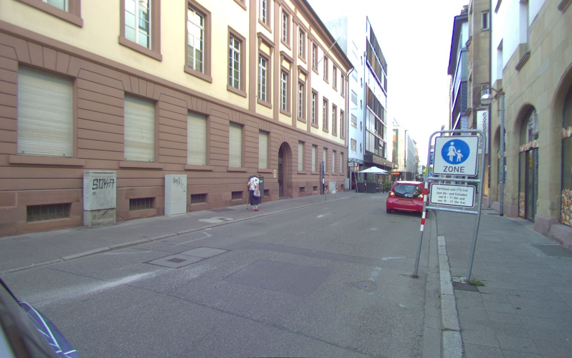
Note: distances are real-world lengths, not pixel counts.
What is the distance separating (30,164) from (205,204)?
6319 millimetres

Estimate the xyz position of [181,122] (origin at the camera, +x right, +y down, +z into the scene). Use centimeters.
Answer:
(-386, -207, 1145)

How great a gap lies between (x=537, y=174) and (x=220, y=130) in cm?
1178

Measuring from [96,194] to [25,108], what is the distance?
258 centimetres

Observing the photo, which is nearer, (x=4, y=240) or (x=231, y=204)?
(x=4, y=240)

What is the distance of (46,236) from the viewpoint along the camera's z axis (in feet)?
22.9

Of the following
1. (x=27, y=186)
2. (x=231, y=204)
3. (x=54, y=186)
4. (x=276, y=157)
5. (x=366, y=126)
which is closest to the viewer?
(x=27, y=186)

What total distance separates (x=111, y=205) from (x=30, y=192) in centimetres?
188

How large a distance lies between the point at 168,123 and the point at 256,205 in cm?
488

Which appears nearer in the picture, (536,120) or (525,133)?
(536,120)

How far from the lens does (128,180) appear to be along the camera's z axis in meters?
9.48

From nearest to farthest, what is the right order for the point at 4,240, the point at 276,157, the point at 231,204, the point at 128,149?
the point at 4,240 < the point at 128,149 < the point at 231,204 < the point at 276,157

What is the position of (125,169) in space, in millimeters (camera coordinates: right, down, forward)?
(-4939, -275, 9428)

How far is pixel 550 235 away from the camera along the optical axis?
23.8 ft

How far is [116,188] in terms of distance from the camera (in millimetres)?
9018

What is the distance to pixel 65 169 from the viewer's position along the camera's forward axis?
312 inches

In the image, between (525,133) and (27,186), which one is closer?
(27,186)

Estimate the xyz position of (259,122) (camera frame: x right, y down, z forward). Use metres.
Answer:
(-1.23, -3.01, 16.61)

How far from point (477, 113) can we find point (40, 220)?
61.4ft

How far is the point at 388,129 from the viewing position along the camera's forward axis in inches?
2453

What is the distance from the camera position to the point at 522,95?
9.68 m

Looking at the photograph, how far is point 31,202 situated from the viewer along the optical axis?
23.6 feet

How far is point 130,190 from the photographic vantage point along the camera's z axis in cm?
951
